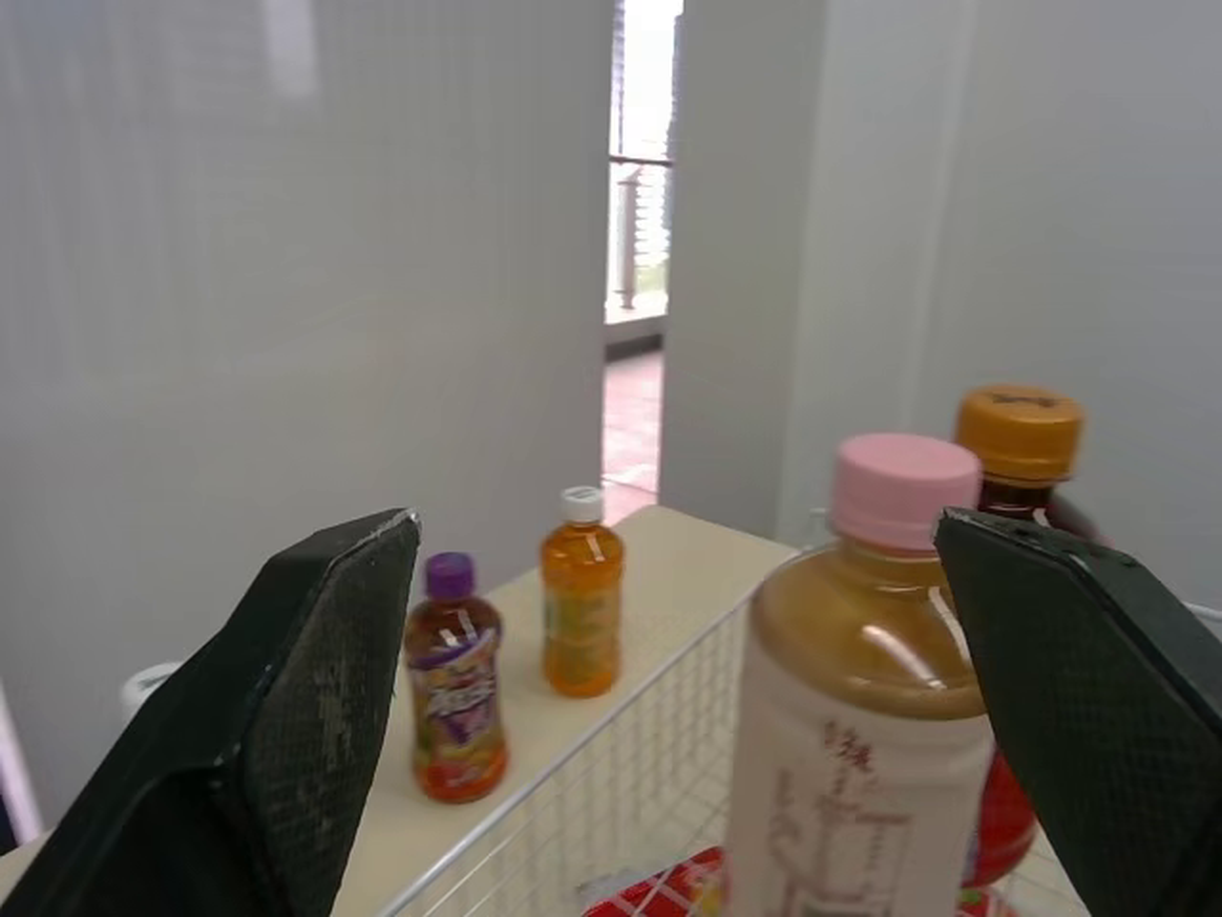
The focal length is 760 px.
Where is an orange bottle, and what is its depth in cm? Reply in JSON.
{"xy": [579, 612], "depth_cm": 53.3}
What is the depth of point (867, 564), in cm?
15.6
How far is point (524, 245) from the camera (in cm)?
79.7
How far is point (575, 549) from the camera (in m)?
0.527
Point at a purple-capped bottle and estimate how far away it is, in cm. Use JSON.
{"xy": [453, 673], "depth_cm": 43.2}
